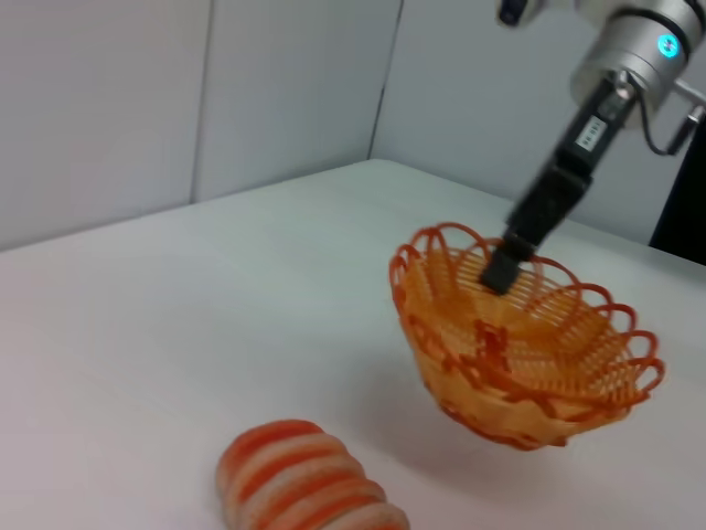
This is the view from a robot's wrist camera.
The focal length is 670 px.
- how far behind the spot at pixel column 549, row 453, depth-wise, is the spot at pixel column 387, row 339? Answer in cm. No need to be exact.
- 8 centimetres.
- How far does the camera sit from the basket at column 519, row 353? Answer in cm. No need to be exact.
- 39 centimetres.
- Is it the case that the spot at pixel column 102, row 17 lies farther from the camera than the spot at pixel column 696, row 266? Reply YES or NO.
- NO.
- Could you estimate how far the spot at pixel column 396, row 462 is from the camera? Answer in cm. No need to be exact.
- 35 centimetres.
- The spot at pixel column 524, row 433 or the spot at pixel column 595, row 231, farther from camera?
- The spot at pixel column 595, row 231.
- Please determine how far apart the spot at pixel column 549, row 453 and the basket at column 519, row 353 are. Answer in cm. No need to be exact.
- 6 centimetres.
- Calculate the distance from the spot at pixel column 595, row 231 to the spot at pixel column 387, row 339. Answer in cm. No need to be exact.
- 47 centimetres.
